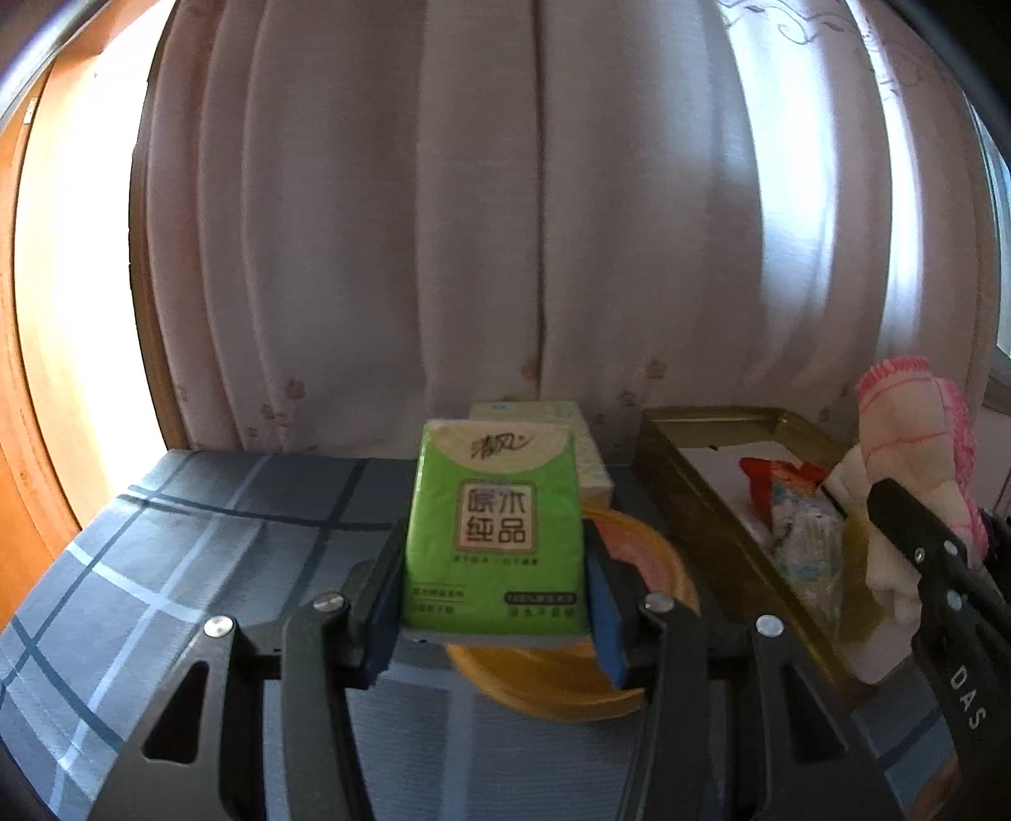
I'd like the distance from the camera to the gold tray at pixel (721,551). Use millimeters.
192mm.
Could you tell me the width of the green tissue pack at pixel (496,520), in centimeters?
4.8cm.
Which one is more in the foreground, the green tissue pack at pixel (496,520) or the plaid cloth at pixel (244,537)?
The green tissue pack.
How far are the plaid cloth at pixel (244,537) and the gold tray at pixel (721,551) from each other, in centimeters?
32.0cm.
